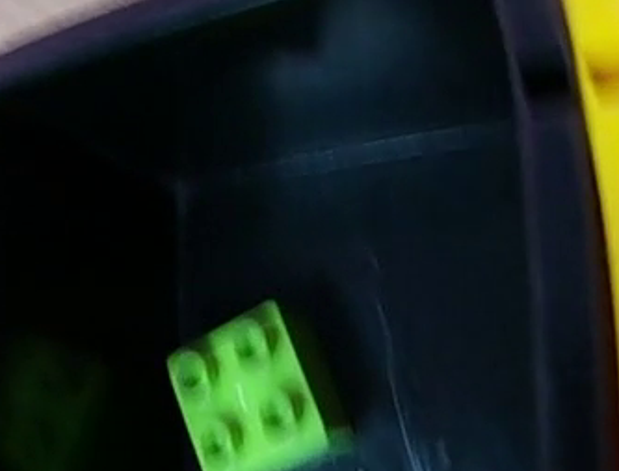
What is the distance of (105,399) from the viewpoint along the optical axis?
174 millimetres

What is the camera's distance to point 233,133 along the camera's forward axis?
182 mm

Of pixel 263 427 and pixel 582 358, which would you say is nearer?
pixel 582 358

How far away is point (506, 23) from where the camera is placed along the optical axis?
107mm

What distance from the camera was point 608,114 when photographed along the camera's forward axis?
3.86 inches

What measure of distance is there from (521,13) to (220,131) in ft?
0.29

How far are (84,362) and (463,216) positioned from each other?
0.09 meters

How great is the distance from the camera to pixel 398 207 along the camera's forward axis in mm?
189

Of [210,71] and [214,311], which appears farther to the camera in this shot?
[214,311]

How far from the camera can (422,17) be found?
13.4cm

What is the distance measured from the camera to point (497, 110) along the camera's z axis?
0.17 meters

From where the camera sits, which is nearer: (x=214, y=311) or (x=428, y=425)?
(x=428, y=425)

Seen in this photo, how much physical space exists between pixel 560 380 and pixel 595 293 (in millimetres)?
12

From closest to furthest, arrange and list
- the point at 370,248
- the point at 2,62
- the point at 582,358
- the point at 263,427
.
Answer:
the point at 582,358, the point at 2,62, the point at 263,427, the point at 370,248

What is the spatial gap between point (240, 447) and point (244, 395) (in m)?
0.01

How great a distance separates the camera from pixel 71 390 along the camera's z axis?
16.3 centimetres

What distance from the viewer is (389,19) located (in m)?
0.13

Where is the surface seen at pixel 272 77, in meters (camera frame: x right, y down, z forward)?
(-0.007, -0.032, 0.156)

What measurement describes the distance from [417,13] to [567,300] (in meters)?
0.06

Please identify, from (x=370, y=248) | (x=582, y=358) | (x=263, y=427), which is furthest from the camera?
(x=370, y=248)

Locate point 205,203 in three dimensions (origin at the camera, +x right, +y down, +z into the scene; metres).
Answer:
(-0.028, -0.009, 0.211)

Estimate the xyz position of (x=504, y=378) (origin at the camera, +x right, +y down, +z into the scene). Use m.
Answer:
(0.044, 0.031, 0.170)

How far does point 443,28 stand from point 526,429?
8.8cm
